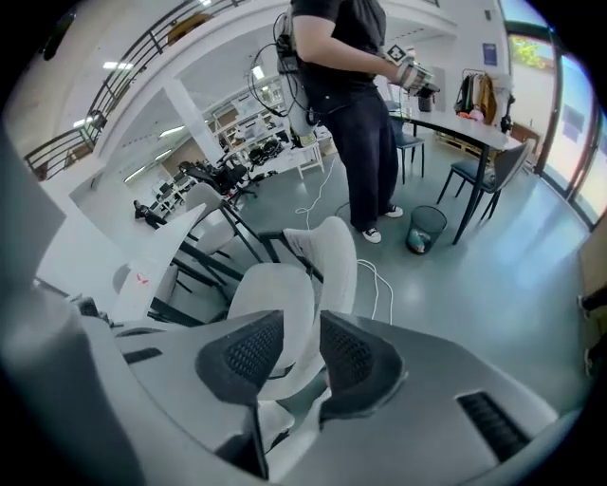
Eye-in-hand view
Q1. is the chair seat located at x=270, y=295 closer than 0.3 m to the camera
True or false?
A1. False.

